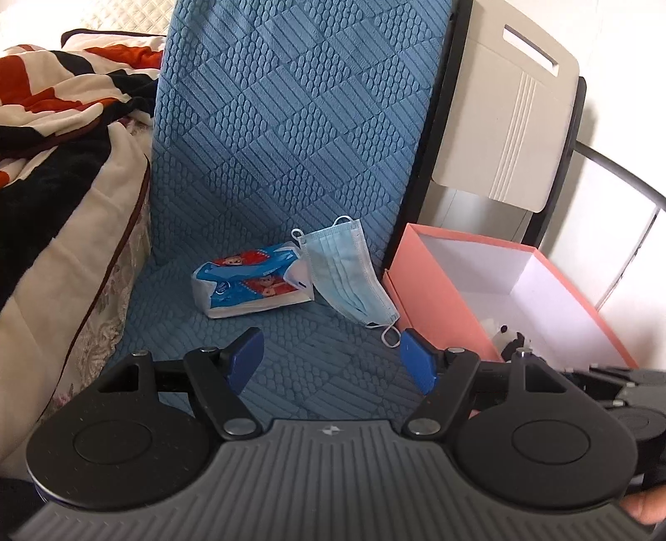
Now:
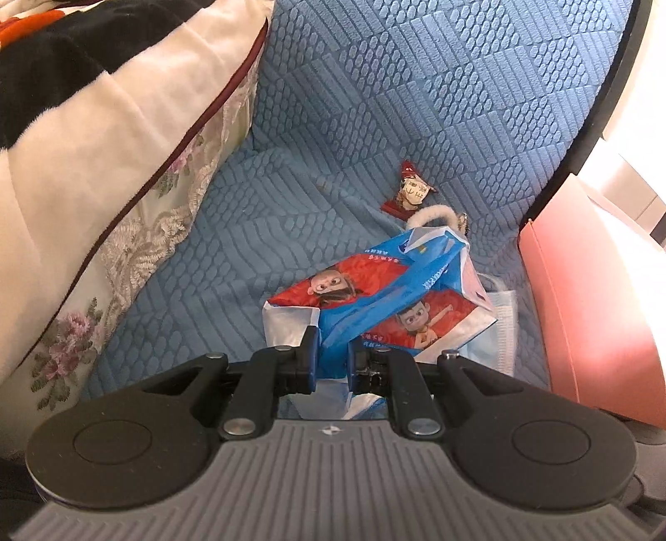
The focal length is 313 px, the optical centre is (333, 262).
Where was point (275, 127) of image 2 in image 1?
[168, 245]
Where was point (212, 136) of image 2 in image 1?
[125, 262]
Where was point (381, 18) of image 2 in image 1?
[227, 148]
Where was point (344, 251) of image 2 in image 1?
[227, 326]
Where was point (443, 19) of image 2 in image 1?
[273, 136]
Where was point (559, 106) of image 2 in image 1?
[382, 173]
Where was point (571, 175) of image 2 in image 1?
[408, 224]
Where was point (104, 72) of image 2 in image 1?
[52, 238]
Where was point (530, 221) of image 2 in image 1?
[386, 270]
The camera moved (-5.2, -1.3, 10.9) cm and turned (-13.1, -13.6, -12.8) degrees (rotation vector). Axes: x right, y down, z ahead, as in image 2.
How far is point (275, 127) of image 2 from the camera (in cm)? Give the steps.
Same point in image 1: (168, 245)
Lens distortion: too large to triangulate
Depth ≈ 32.1 cm
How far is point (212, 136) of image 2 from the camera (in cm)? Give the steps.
Same point in image 1: (125, 262)
Lens distortion: too large to triangulate
Depth ≈ 23.8 cm
